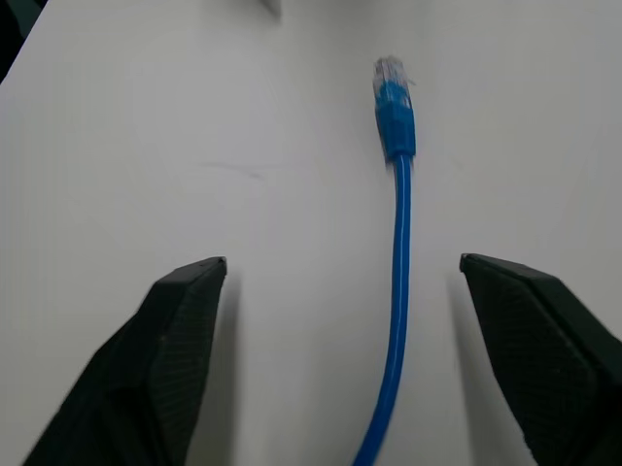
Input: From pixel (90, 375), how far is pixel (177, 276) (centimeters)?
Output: The distance is about 2.6 centimeters.
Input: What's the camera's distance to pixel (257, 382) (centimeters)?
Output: Maybe 11.4 centimeters.
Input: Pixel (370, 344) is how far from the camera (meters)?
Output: Close to 0.118 meters.
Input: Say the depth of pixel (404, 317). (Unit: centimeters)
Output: It's 12.0 centimeters away.
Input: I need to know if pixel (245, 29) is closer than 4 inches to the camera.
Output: No.
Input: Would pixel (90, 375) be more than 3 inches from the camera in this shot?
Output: No.
